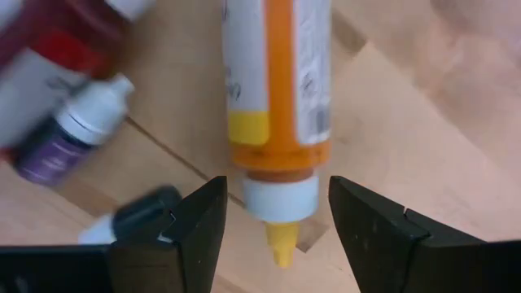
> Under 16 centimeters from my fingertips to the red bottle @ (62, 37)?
Yes
